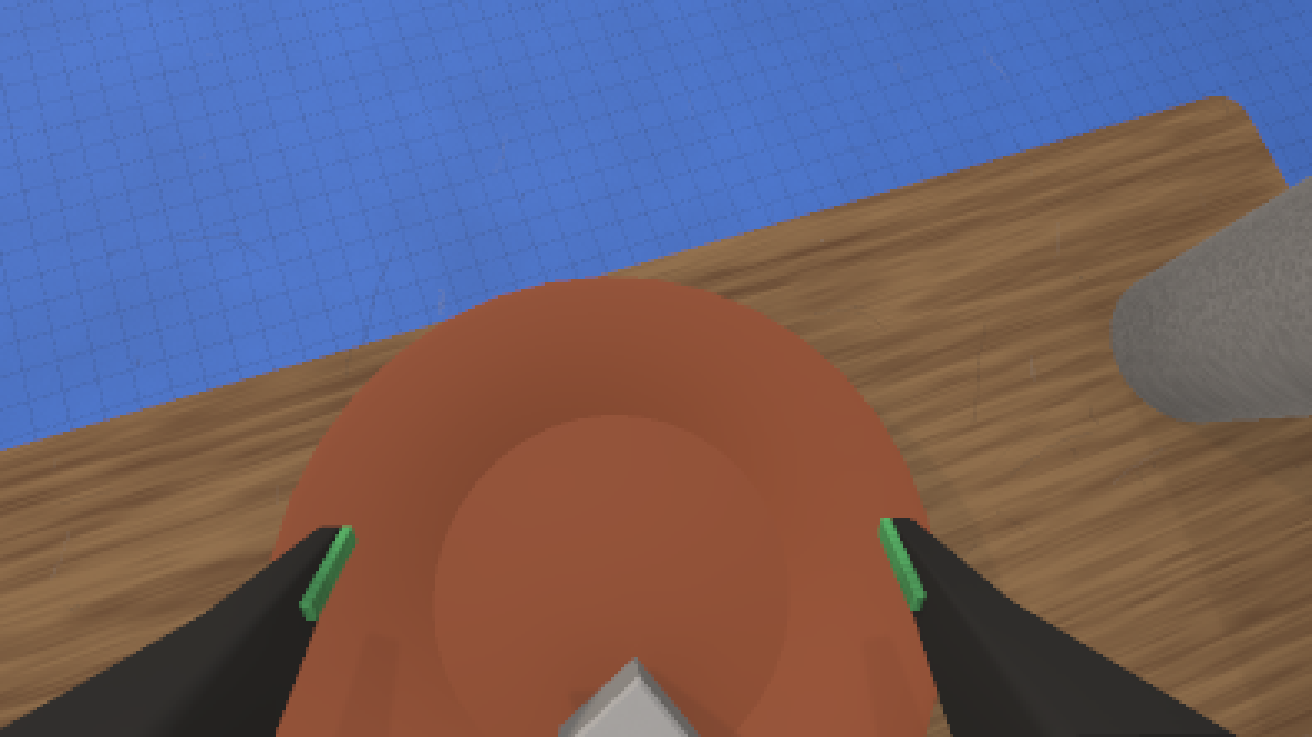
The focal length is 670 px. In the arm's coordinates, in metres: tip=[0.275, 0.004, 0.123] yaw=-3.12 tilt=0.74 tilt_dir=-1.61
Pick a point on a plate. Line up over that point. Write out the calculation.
Plate: pixel (602, 549)
Going straight down, the gripper lands at: (617, 528)
Gap right in the image ~ -0.004 m
Gap up in the image ~ -0.006 m
Image right, in the arm's axes = (cos(yaw), sin(yaw)) = (cos(-3.12), sin(-3.12)) = (-1.000, -0.022)
Image up, in the arm's axes = (-sin(yaw), cos(yaw)) = (0.022, -1.000)
Move = gap right * image right + gap up * image up = -0.004 * (-1.000, -0.022) + (-0.006) * (0.022, -1.000) = (0.004, 0.006) m
Goal = tip + move = (0.275, 0.004) + (0.004, 0.006) = (0.279, 0.010) m
Length of the move = sqrt(0.004**2 + 0.006**2) = 0.007 m
Lined up before moving (within 0.02 m)? 0.007 < 0.02, so yes
